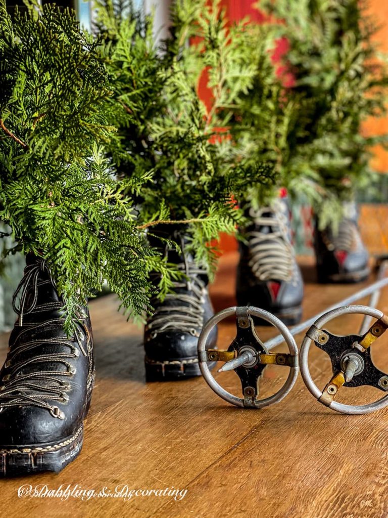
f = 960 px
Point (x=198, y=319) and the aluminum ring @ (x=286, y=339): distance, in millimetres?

235

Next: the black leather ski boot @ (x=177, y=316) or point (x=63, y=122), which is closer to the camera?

point (x=63, y=122)

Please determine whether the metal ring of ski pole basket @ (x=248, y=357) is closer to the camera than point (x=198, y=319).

yes

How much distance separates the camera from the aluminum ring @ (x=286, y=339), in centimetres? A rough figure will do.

119

